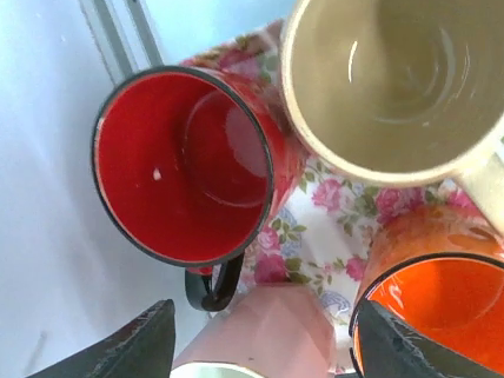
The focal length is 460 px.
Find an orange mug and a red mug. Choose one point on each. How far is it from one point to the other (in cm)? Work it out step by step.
Orange mug: pixel (455, 279), depth ≈ 26.6 cm
Red mug: pixel (199, 161), depth ≈ 27.9 cm
Offset across the image ≈ 16.6 cm
Depth offset = 27.9 - 26.6 = 1.3 cm
Total distance = sqrt(offset across the image^2 + depth offset^2) = sqrt(16.6^2 + 1.3^2) = 16.7 cm
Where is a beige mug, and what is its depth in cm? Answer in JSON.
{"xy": [408, 65], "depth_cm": 23.4}
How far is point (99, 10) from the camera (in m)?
0.297
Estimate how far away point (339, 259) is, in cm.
28.8
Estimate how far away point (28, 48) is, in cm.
26.8
